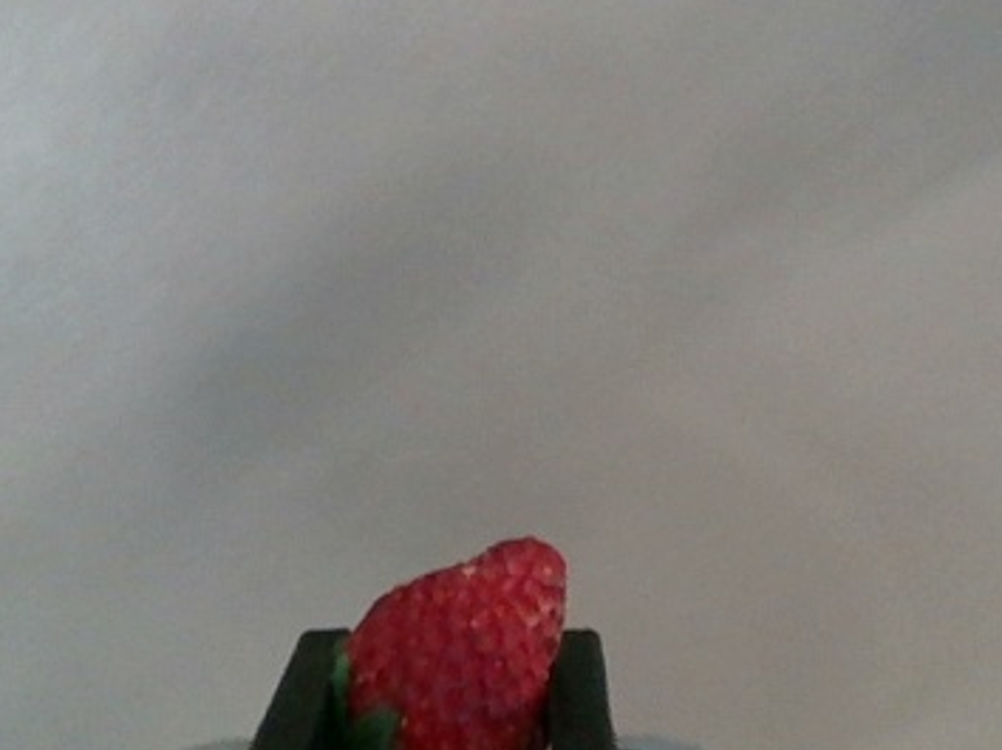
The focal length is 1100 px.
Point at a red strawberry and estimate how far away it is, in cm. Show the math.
Pixel: (442, 675)
Endpoints: (338, 660), (548, 690)
Apparent size = sqrt((548 - 338)**2 + (690 - 660)**2) = 212 px
Physical size ~ 2.9 cm
Depth = focal length * physical size / apparent size = 1100 * 2.9 / 212 = 15.0 cm
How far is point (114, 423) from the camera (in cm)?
28.7
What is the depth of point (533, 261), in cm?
26.3
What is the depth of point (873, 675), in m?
0.311
